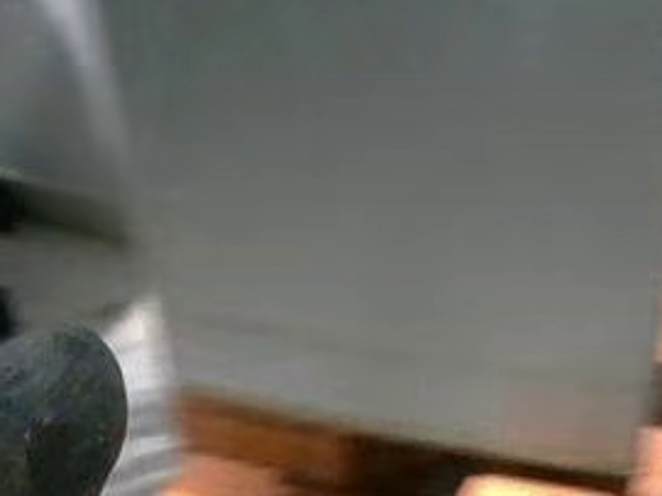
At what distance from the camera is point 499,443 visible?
2.715 ft

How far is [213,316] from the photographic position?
852 millimetres

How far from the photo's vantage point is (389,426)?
2.782 ft

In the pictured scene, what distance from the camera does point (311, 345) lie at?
83.4cm

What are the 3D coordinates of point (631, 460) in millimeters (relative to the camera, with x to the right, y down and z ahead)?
(248, 176, 802)

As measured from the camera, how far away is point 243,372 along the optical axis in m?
0.870

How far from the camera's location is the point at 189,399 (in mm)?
1004

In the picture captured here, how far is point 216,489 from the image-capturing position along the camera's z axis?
997mm

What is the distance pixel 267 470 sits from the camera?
1012mm

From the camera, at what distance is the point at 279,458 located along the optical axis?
999 millimetres
